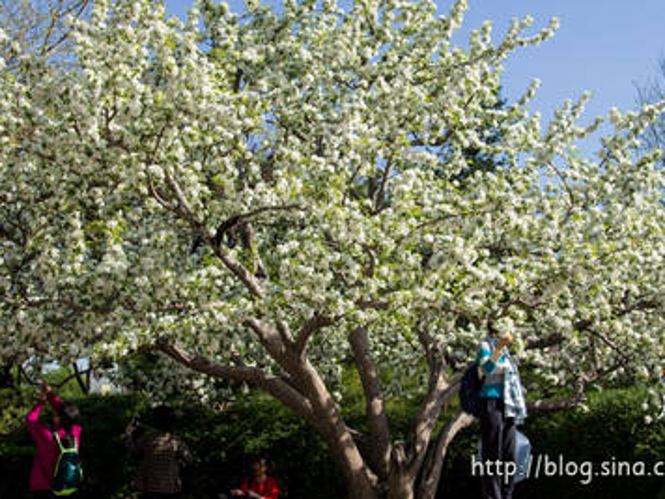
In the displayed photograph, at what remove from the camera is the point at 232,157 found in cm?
1038

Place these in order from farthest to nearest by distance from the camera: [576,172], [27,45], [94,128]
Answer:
[27,45] → [576,172] → [94,128]

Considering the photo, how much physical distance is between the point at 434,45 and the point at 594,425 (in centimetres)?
484

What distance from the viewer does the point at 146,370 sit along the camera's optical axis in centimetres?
1374

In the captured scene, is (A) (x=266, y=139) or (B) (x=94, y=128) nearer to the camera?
(B) (x=94, y=128)

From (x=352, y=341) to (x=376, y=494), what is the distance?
1.68 metres

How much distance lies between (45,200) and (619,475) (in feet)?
23.0

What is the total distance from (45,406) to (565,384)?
6169 mm

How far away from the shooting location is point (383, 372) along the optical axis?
15296 millimetres

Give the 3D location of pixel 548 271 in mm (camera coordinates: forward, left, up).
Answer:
(10194, -2097, -217)

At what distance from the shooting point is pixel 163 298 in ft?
31.4

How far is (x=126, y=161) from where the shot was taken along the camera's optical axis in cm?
947

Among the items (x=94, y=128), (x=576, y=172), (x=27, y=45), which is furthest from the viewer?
(x=27, y=45)

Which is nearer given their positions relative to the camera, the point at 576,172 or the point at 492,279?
the point at 492,279

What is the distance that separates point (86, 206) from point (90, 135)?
120 cm

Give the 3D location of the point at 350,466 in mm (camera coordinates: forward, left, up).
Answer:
(10941, -184, -2239)

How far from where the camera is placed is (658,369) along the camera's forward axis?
11091mm

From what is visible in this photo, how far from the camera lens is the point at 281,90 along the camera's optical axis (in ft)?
35.7

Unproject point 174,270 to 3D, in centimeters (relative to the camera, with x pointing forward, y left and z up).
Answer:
(1048, 157, -20)

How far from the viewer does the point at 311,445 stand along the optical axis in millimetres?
13339

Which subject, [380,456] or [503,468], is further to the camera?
[380,456]

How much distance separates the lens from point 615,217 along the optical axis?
34.5ft

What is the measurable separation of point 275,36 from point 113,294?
386 centimetres
